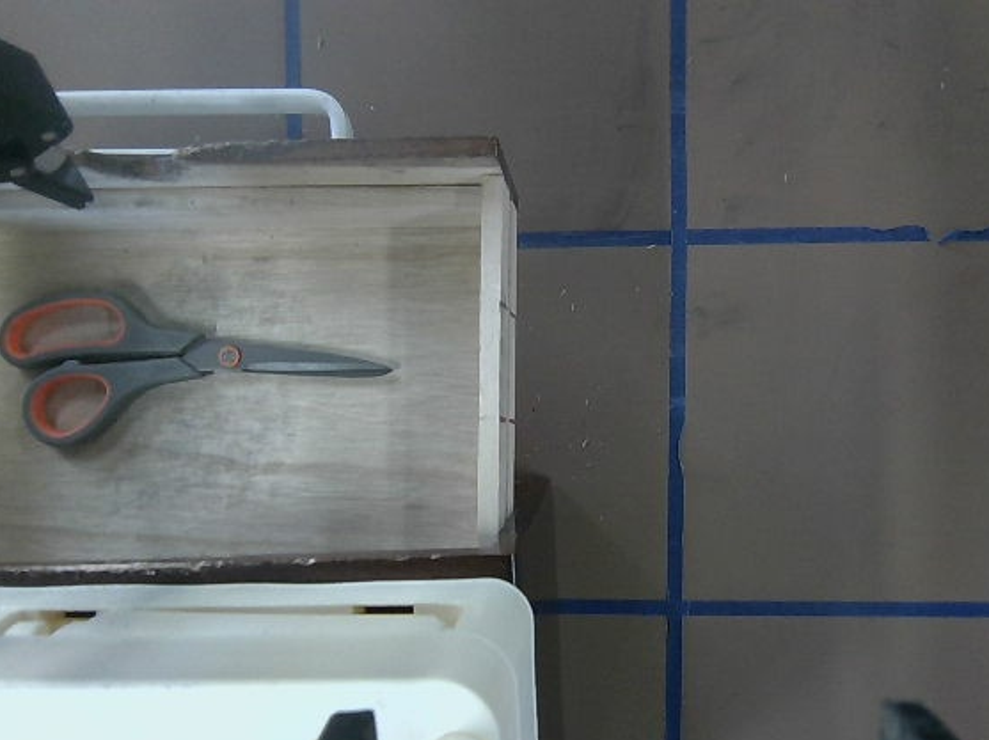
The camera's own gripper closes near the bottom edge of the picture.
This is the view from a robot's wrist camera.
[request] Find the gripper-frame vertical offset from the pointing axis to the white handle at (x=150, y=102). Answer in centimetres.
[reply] 18.6 centimetres up
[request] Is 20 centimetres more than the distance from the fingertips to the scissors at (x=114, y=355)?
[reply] nope
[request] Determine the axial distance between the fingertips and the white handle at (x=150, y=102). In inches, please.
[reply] 9.6 inches
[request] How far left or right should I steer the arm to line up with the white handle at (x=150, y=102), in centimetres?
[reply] 20.7 centimetres left
